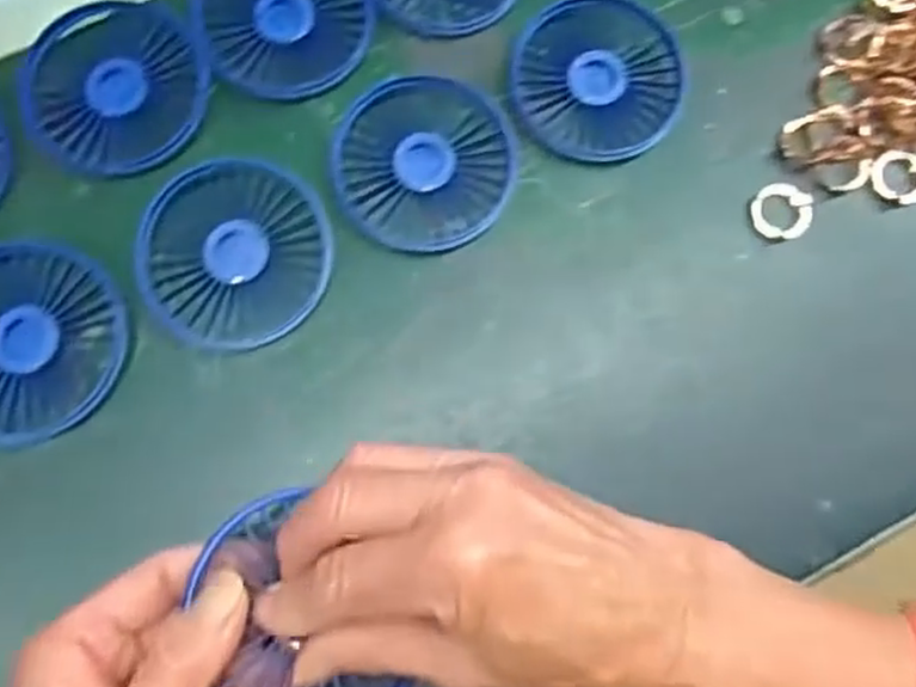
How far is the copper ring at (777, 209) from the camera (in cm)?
41.8
